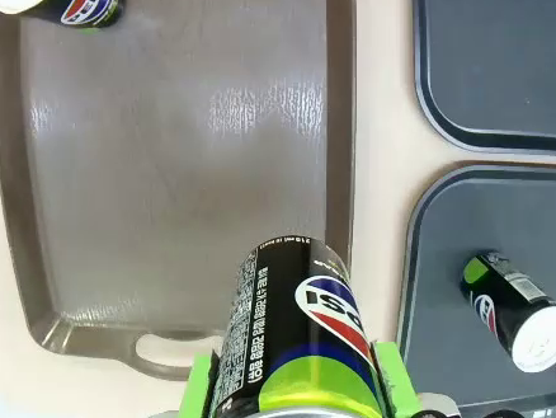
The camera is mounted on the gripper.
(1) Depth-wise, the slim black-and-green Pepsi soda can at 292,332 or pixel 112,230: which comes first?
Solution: Going with the slim black-and-green Pepsi soda can at 292,332.
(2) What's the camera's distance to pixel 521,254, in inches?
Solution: 14.9 inches from the camera.
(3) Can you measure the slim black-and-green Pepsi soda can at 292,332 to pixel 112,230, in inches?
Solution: approx 11.1 inches
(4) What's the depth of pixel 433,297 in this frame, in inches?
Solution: 15.3 inches, roughly.
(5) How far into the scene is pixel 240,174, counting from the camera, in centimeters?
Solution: Looks like 35.7 centimeters.
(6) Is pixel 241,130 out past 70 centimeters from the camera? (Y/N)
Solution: N
